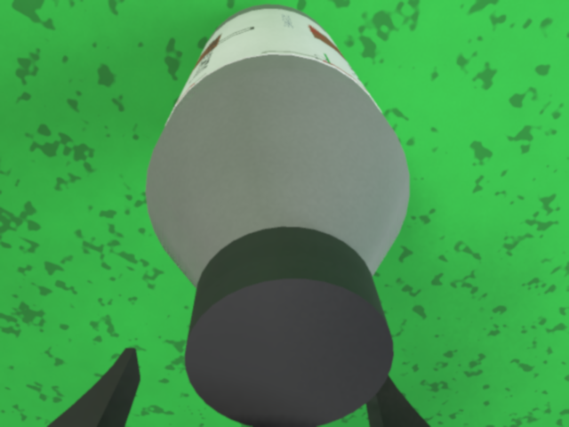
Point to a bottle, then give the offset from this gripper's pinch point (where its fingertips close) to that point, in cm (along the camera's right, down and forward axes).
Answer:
[273,167], offset (0.7, -4.9, -4.8)

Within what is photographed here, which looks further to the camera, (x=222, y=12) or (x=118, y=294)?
(x=118, y=294)

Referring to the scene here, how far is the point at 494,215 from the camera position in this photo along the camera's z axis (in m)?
0.24

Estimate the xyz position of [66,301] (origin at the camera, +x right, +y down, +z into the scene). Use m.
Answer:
(-0.116, 0.047, 0.260)

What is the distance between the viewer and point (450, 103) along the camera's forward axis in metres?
0.22

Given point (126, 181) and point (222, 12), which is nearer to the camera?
point (222, 12)

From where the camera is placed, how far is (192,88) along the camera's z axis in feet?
0.37

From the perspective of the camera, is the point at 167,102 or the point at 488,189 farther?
the point at 488,189

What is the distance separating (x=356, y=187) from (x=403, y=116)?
0.14 meters

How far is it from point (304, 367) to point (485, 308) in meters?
0.23

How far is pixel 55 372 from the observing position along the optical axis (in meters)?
0.29

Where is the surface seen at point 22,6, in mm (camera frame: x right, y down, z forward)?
(-101, -80, 189)

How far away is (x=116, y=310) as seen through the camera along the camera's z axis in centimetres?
26.5

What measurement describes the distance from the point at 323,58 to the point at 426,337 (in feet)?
0.70

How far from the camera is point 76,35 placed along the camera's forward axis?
0.20 m

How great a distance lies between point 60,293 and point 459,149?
21.4cm

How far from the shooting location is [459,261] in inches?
10.18

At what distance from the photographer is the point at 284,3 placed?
0.632 ft
